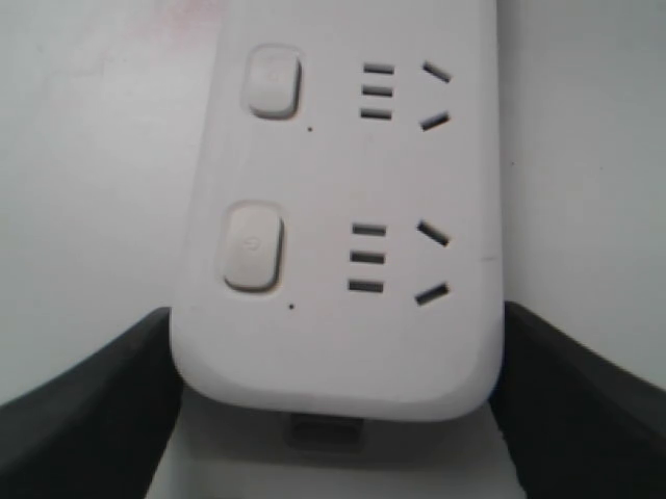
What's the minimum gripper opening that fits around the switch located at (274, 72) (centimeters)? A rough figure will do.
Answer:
approximately 1 cm
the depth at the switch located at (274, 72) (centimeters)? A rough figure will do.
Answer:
approximately 11 cm
